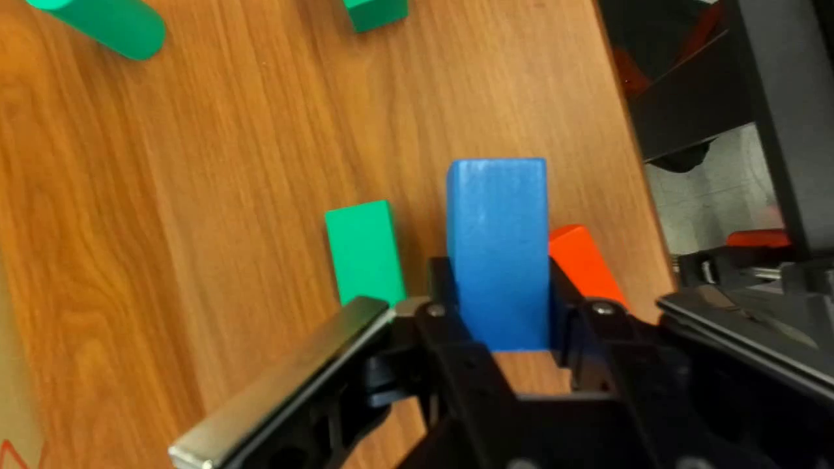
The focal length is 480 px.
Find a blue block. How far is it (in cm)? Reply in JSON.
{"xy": [496, 187], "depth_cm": 15.5}
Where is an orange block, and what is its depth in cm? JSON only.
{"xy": [575, 253], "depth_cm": 20.6}
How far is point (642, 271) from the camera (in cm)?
23.9
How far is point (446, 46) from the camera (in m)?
0.249
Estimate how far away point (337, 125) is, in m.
0.251
